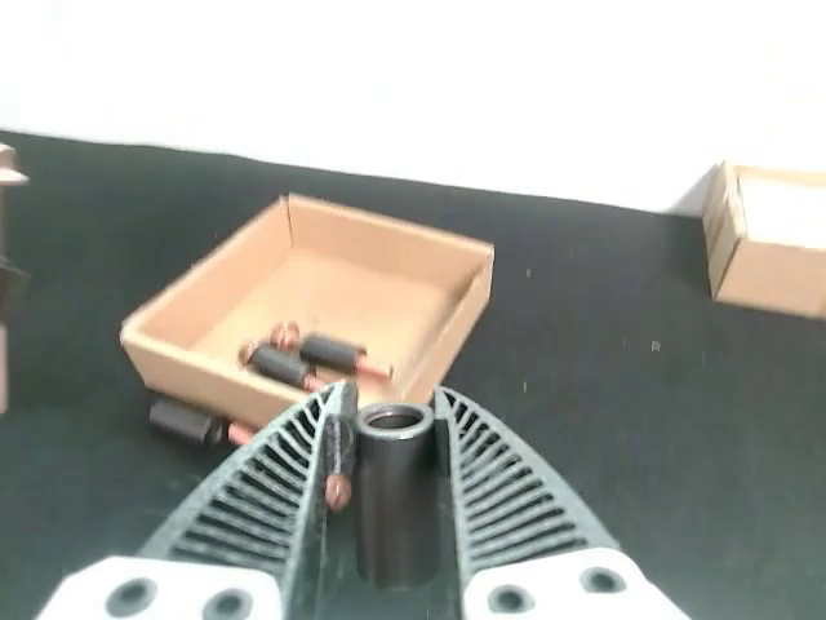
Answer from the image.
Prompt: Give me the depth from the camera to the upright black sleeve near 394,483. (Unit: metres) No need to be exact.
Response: Around 0.13 m.

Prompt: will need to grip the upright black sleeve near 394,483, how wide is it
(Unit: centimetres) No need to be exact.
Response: Around 2 cm.

